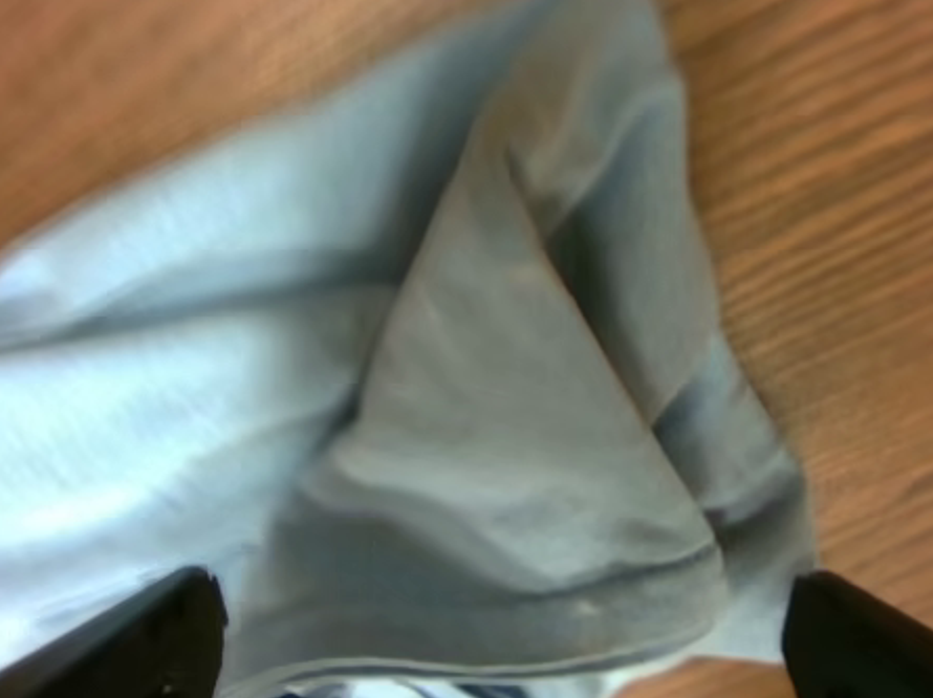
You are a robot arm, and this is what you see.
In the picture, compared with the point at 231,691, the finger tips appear higher.
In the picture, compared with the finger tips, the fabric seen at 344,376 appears higher.
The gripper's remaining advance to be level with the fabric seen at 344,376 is 3.1 inches.
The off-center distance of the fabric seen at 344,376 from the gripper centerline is 1.5 inches to the left.
